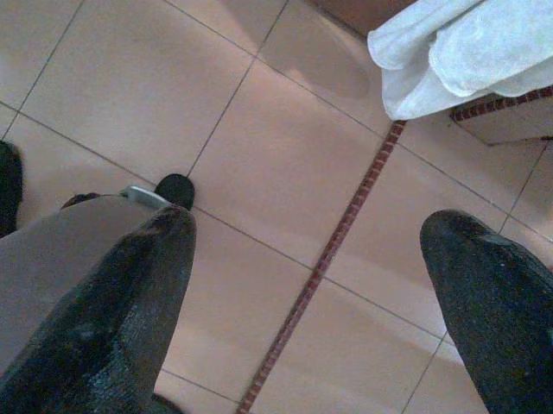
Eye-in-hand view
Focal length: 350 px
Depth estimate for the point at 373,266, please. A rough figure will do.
70 cm.
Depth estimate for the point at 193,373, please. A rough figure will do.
66 cm.
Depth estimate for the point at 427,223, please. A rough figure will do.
10 cm.
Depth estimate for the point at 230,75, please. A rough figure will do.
62 cm.
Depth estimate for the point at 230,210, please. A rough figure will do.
64 cm.
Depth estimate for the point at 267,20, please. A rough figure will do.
62 cm.
